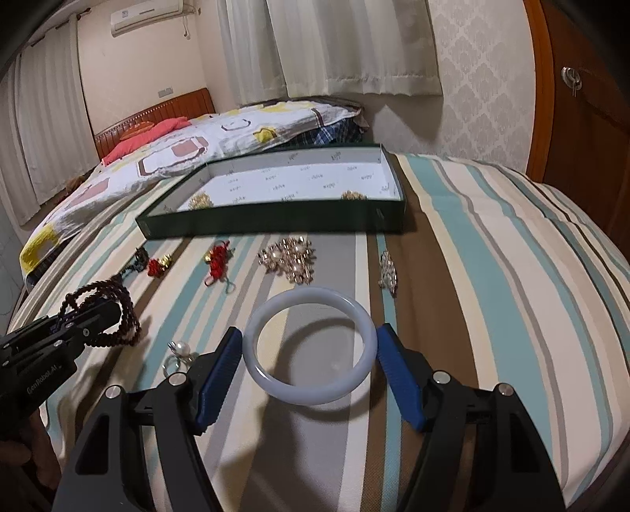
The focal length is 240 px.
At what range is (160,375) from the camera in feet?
0.44

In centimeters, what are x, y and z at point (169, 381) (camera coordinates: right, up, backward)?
(-4.9, -4.0, -6.8)

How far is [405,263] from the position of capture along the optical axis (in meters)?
0.18

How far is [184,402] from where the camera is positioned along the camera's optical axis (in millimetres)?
65

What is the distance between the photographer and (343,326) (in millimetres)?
152

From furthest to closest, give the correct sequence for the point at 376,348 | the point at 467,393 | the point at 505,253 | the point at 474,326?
1. the point at 505,253
2. the point at 474,326
3. the point at 376,348
4. the point at 467,393

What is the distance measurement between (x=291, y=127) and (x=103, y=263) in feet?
2.50

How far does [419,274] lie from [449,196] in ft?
0.52

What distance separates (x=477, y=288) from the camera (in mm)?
152

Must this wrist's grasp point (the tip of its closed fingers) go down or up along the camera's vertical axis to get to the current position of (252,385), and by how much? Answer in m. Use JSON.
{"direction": "down", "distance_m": 0.031}

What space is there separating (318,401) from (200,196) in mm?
309

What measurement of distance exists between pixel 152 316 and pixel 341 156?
1.158 feet

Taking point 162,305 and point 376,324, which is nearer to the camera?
point 376,324

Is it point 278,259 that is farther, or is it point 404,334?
point 278,259

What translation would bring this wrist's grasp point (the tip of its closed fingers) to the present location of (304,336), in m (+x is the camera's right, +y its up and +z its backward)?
(-0.003, -0.006, -0.020)

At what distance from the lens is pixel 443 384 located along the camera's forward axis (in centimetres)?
6.6

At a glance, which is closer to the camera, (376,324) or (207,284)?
(376,324)

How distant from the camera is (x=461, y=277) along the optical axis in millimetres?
163

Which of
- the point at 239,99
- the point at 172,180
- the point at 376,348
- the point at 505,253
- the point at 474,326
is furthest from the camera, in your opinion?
the point at 239,99

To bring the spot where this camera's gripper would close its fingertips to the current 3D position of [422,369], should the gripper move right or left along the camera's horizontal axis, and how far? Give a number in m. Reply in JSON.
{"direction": "right", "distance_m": 0.042}

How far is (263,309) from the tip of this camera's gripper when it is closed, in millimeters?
30

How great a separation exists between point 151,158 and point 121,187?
184mm

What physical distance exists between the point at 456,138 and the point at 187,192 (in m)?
0.83

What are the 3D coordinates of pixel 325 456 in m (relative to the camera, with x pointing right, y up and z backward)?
(0.009, -0.093, -0.093)

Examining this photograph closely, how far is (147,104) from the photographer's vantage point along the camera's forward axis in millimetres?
1695

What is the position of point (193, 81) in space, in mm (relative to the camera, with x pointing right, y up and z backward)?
(-1296, 2141, -1881)

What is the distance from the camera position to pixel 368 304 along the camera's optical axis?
0.530 feet
